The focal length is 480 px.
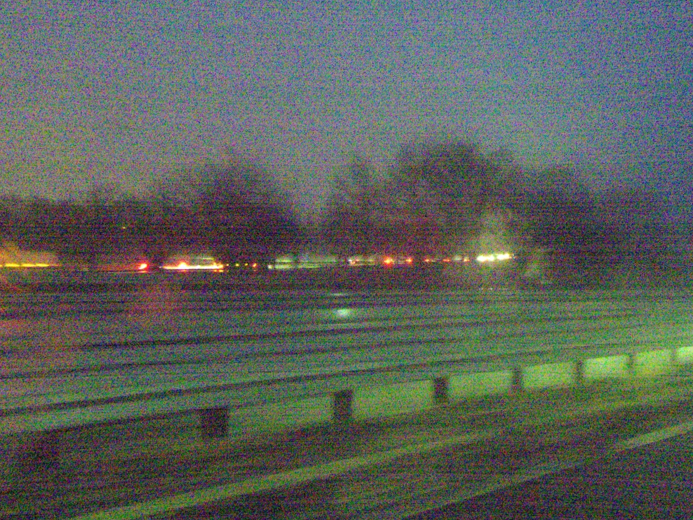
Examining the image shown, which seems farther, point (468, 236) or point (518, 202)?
point (518, 202)

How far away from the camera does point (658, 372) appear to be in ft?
18.8

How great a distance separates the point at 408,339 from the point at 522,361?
4.59 ft

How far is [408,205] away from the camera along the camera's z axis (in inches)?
1268

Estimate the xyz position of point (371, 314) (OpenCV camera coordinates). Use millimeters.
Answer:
(206, 421, 3842)

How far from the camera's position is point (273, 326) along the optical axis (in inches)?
137

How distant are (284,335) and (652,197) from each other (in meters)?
55.8

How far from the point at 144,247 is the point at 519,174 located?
142 ft

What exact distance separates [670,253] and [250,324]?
55562 millimetres

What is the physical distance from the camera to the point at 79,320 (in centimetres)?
288

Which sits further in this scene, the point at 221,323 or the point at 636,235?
the point at 636,235

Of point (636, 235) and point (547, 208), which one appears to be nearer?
point (547, 208)

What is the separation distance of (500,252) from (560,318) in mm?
35683

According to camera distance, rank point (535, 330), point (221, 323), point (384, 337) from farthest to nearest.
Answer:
point (535, 330), point (384, 337), point (221, 323)

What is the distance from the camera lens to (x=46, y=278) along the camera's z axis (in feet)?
47.5

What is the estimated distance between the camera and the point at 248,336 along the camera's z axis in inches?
135

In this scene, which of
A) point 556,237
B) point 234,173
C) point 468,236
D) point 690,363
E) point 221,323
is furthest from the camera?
point 234,173

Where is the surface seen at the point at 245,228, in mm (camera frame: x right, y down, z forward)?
(-9152, -2731, 44597)

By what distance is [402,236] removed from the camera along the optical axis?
3748 centimetres

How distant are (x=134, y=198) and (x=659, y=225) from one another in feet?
186

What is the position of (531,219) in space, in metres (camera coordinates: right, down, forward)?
(16.09, -3.37, 40.53)

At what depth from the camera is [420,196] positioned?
32497 millimetres

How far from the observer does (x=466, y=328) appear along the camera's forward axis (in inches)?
167
